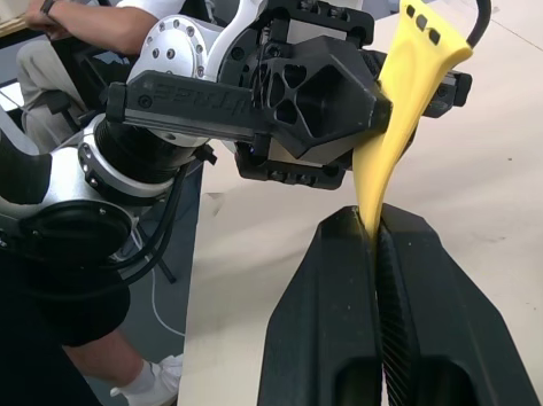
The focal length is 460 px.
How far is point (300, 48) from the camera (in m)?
0.132
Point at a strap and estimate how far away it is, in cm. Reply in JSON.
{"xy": [400, 94], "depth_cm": 8.6}
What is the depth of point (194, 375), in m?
0.291
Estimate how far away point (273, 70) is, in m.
0.131
